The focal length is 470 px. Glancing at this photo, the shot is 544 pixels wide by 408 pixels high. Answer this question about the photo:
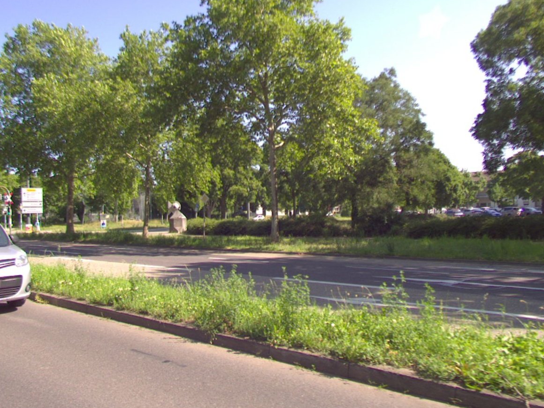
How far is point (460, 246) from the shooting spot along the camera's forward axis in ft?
60.1

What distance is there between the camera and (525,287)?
9.90m

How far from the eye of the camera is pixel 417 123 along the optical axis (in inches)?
1190

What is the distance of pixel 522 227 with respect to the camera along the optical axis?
2424 cm

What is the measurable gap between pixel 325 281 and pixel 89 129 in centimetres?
2154

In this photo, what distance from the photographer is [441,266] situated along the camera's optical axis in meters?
14.9

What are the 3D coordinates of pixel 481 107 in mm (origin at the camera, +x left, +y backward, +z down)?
(-12820, -29543, -5758)

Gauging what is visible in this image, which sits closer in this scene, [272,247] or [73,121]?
[272,247]

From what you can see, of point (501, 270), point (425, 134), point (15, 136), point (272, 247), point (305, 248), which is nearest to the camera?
point (501, 270)

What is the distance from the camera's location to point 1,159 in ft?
119

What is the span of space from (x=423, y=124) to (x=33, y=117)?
3167 cm

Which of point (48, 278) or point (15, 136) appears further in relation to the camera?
point (15, 136)

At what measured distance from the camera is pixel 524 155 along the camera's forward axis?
71.7 feet

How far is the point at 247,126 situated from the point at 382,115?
12.5m

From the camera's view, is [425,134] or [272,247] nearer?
[272,247]

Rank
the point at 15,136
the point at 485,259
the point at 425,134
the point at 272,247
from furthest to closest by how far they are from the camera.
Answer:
the point at 15,136
the point at 425,134
the point at 272,247
the point at 485,259

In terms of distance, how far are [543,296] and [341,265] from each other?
7438mm

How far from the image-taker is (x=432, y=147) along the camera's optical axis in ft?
103

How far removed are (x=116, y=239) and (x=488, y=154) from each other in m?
22.2

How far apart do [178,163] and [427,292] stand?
22.4 meters

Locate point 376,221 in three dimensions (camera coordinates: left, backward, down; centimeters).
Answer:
(-649, -2970, 111)

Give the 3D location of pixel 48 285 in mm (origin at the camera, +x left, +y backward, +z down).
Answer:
(4544, -9268, 1609)

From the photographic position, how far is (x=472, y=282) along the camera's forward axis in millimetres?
10809
